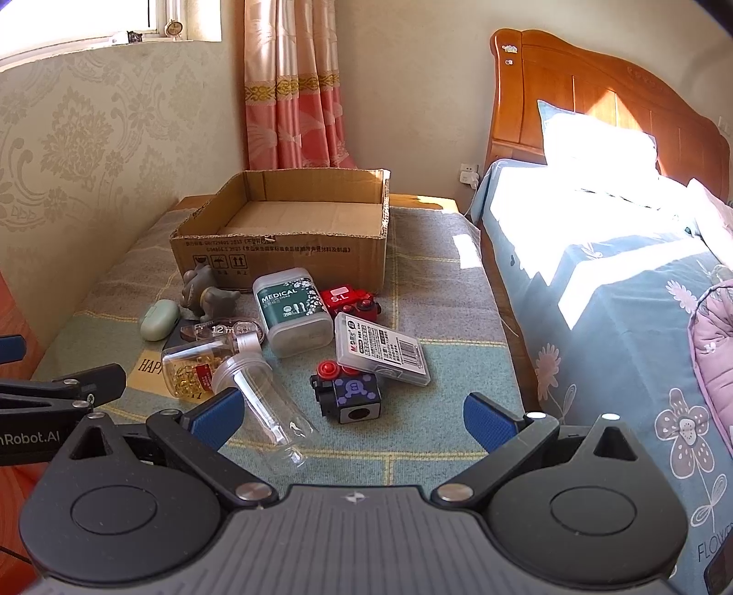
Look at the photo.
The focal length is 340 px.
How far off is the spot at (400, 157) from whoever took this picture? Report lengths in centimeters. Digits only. 149.2
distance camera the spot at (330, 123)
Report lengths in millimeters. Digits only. 1141
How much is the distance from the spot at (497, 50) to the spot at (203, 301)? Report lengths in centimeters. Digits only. 148.3
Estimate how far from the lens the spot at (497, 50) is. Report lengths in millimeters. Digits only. 1010
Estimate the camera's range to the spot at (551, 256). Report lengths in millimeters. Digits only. 802
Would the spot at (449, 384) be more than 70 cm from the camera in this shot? Nope.
